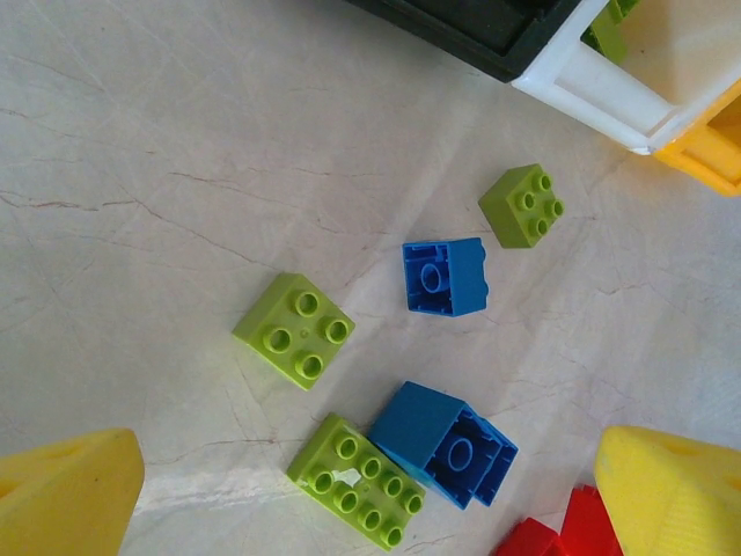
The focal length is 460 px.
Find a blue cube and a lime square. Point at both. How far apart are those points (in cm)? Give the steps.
Blue cube: at (446, 276), depth ≈ 19.5 cm
Lime square: at (294, 330), depth ≈ 16.4 cm
Difference in the image plane ≈ 6.3 cm
Depth difference = 19.5 - 16.4 = 3.1 cm
Total distance = sqrt(difference in the image plane^2 + depth difference^2) = sqrt(6.3^2 + 3.1^2) = 7.0 cm
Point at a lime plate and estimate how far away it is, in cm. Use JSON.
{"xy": [358, 481], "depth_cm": 19.0}
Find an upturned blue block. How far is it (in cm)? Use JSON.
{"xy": [446, 446], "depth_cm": 17.8}
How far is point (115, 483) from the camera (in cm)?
8.4
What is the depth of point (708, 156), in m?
0.285
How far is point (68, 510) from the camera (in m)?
0.072
